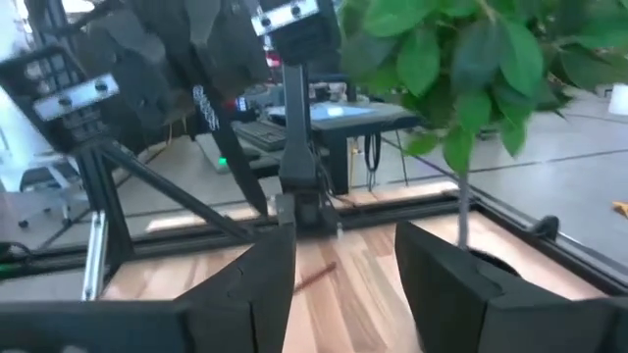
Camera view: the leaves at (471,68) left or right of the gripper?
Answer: right
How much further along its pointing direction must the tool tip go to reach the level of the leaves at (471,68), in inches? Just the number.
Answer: 4.1
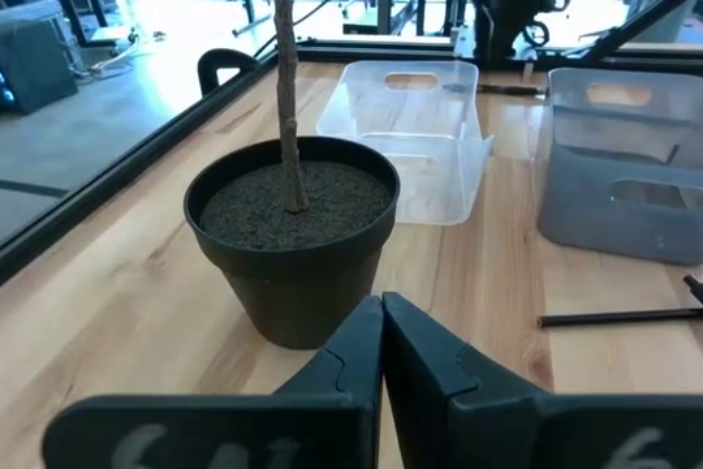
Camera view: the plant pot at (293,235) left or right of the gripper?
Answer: left
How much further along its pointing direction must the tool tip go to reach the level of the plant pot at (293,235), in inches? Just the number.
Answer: 4.8
